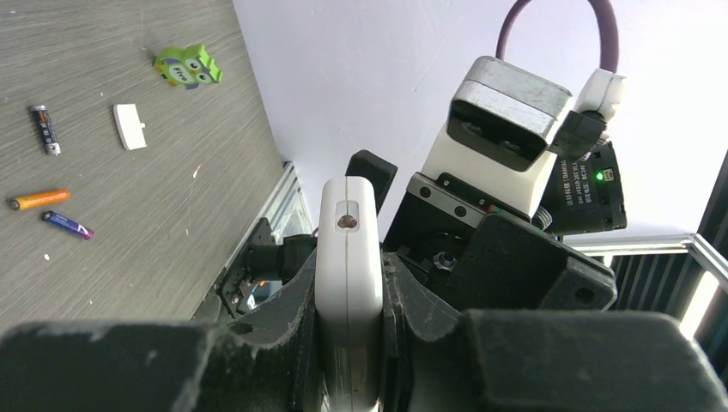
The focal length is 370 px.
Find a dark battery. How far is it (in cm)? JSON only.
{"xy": [39, 111], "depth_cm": 31.4}
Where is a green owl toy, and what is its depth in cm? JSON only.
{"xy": [185, 66], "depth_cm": 45.8}
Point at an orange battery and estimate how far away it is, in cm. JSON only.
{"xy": [46, 197], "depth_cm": 31.3}
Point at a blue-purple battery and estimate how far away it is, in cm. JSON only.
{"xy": [54, 218], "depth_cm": 32.0}
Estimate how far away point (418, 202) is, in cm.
19.8
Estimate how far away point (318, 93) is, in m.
0.789
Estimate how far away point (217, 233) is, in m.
0.575
